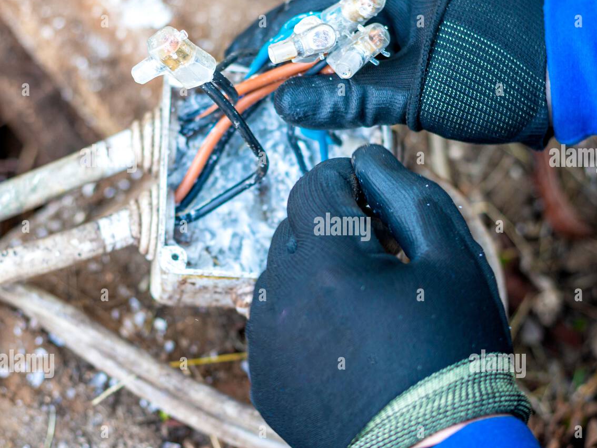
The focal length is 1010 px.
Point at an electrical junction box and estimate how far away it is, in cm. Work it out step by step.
Pixel: (236, 224)
Opposite edges: (157, 298), (286, 125)
Size in the image = sqrt((286 - 157)^2 + (298 - 125)^2) = 216 px
True size ≈ 10.6 cm
Distance from the camera = focal length * true size / size in the image = 1010 * 10.6 / 216 = 49.6 cm
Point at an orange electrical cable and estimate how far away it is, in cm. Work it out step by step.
Pixel: (242, 103)
Opposite edges: (173, 197), (314, 61)
Size in the image = sqrt((314 - 173)^2 + (197 - 61)^2) = 196 px
True size ≈ 9.2 cm
Distance from the camera = focal length * true size / size in the image = 1010 * 9.2 / 196 = 47.4 cm
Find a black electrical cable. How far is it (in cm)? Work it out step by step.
Pixel: (249, 140)
Opposite edges: (221, 205), (231, 85)
Size in the image = sqrt((231 - 221)^2 + (205 - 85)^2) = 120 px
True size ≈ 5.6 cm
Distance from the camera = focal length * true size / size in the image = 1010 * 5.6 / 120 = 47.1 cm
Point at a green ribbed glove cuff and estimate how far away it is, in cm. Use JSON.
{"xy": [435, 411], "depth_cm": 40.2}
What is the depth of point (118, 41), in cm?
63.2
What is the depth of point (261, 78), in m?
0.468
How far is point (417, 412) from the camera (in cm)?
40.3
